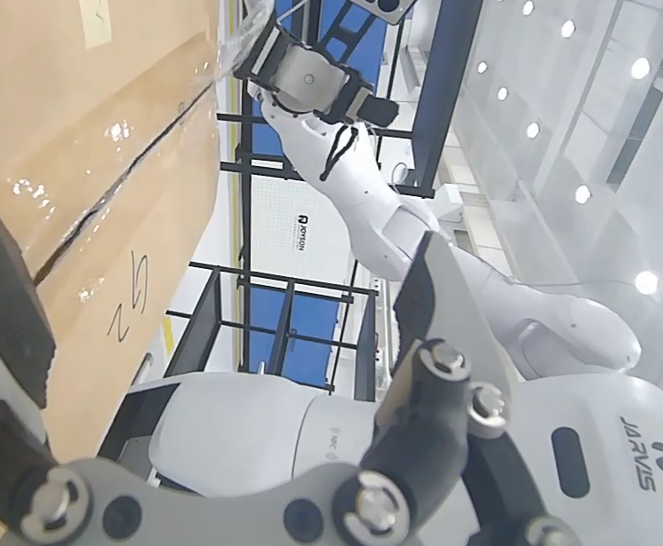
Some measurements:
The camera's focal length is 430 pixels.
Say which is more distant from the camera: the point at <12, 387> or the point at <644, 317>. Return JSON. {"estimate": "point at <644, 317>"}
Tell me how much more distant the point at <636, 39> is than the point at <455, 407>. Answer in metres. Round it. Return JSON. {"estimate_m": 4.4}
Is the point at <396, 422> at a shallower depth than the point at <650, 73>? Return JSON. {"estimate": true}
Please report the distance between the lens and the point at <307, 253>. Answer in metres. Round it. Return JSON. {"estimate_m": 3.8}
